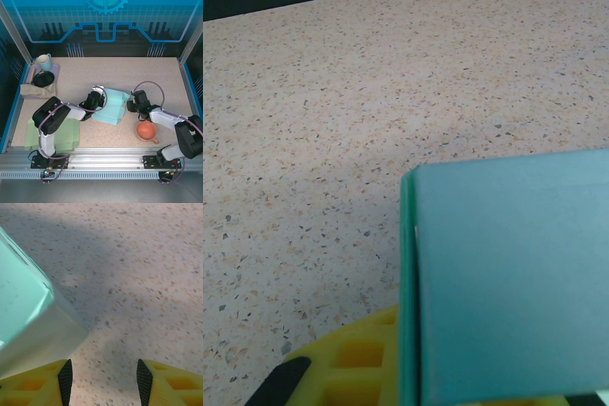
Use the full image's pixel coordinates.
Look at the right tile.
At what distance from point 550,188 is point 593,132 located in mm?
165

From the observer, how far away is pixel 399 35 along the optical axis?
292 mm

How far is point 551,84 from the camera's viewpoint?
0.231 metres

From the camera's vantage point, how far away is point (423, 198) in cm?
6.8

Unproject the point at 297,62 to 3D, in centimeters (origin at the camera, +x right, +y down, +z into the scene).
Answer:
(-9.0, -11.7, 27.7)

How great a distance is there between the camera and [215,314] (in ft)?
0.503

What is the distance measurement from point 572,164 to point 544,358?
4.0cm

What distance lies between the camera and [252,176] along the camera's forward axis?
8.00 inches

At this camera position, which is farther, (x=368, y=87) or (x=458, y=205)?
(x=368, y=87)

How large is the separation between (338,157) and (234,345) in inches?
4.45

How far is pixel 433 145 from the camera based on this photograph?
0.205 m

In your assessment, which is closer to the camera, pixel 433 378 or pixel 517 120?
pixel 433 378

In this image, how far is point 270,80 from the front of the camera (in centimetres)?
26.5

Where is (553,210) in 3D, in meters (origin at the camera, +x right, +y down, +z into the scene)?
(0.029, 0.002, 0.063)

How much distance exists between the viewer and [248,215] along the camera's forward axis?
18.6 centimetres

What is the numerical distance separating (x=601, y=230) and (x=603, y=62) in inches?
9.55

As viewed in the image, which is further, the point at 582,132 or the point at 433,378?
the point at 582,132

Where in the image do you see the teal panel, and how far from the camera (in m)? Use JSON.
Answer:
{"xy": [549, 279], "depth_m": 0.056}
